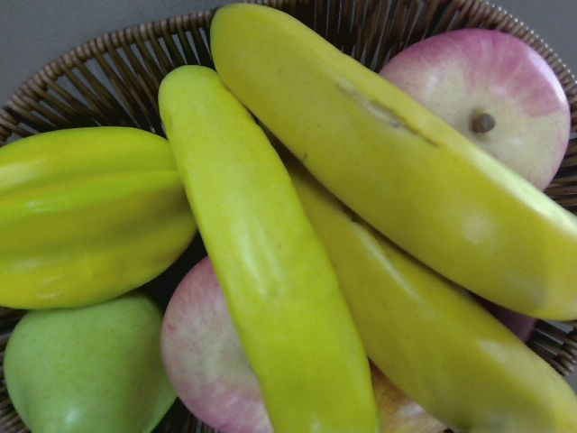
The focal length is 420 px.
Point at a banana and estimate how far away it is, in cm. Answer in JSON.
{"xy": [421, 184], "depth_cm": 12.5}
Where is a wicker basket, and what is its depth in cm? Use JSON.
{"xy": [103, 83], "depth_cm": 20.0}
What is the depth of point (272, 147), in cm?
15.1
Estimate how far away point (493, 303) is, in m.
0.14
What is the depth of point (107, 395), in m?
0.15
